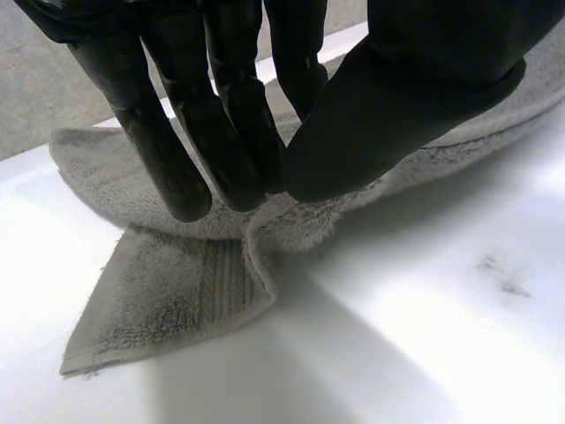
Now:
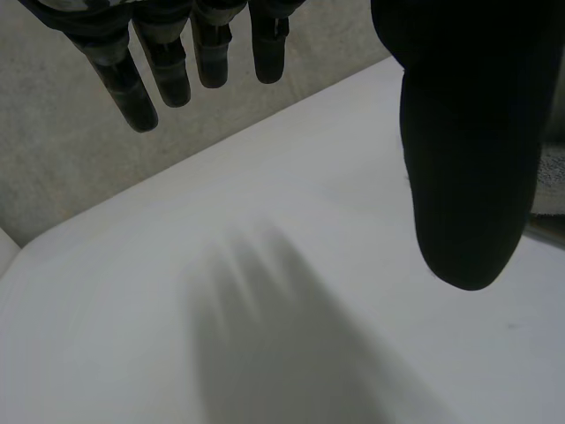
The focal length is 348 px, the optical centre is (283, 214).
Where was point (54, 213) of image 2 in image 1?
out of view
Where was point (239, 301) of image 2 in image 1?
out of view
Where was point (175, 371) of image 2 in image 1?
out of view
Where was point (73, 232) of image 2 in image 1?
out of view
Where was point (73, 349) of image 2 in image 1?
out of view
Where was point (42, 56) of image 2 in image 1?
out of view
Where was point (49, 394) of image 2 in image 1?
out of view
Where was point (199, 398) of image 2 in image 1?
out of view
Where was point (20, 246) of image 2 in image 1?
out of view
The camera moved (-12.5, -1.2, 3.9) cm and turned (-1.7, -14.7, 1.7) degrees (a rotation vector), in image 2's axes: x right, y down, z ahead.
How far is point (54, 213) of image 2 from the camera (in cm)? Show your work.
Match in image 1: out of view, so can't triangulate
Estimated depth ≈ 58.0 cm
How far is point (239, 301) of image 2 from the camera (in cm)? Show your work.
Match in image 1: out of view, so can't triangulate
Estimated depth ≈ 29.1 cm
